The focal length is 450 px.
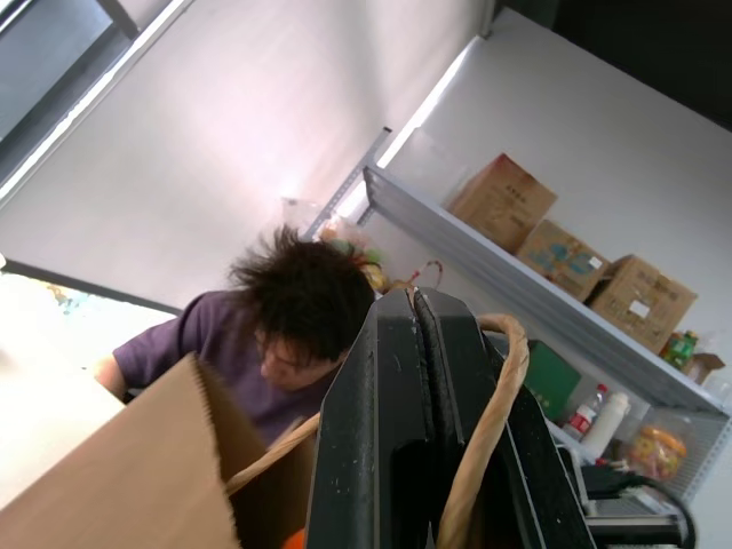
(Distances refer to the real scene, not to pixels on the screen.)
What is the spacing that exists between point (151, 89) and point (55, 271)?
45.0 centimetres

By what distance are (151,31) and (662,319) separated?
1646 millimetres

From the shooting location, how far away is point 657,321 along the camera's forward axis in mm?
1473

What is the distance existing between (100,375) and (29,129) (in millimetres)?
470

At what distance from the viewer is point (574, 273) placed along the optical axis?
1.53 metres

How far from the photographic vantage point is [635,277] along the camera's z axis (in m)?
1.49

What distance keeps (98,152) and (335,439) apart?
1.07 meters

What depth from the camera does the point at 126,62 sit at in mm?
874

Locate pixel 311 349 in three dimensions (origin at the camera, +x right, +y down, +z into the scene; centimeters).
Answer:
(-9.0, 12.2, 73.6)

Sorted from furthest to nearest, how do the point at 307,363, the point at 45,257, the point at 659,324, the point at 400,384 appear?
the point at 659,324 > the point at 45,257 > the point at 307,363 > the point at 400,384

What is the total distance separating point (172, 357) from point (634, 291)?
1.41 m

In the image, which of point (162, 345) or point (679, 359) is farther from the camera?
point (679, 359)

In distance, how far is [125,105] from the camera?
928mm

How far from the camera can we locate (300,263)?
0.74m

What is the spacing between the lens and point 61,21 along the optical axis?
0.82 metres

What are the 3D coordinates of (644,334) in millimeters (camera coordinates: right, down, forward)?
(911, 199, 1469)

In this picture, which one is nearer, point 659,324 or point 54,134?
point 54,134

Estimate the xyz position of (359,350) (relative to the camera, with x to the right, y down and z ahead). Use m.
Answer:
(-0.001, 0.013, 0.077)

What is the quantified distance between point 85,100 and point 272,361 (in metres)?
0.62

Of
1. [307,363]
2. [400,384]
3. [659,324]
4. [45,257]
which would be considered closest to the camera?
[400,384]

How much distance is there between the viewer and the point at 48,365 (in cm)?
58.1

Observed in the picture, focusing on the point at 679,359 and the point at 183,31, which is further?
the point at 679,359

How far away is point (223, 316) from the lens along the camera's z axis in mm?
880
